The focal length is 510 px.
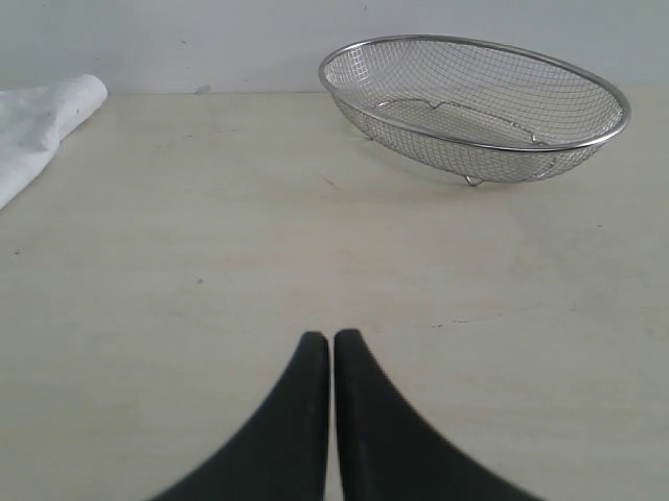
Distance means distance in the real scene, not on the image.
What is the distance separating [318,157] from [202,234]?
16.3cm

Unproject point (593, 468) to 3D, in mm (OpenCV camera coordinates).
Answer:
(134, 124, 267)

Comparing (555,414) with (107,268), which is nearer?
(555,414)

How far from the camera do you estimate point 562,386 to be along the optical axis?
0.307 meters

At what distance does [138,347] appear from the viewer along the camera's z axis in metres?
0.340

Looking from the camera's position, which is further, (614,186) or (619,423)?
(614,186)

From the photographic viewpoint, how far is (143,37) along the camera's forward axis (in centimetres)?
63.9

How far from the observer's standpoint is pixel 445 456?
0.068m

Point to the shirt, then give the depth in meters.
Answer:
(42,125), 0.562 meters

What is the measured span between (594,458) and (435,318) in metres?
0.120

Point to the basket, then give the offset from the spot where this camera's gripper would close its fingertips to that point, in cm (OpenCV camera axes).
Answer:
(477, 110), offset (17.3, -17.3, 49.7)

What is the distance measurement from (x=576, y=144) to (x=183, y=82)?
0.490 metres

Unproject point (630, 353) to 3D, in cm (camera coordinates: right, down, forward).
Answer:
(18.6, 7.9, 32.6)

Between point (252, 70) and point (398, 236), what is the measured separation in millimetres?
354

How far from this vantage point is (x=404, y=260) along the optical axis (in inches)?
15.84

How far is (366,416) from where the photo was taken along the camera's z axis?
80mm

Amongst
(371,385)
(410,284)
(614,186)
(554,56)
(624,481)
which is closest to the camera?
(371,385)

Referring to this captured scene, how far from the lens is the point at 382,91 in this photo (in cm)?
65.1

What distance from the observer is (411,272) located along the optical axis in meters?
0.391
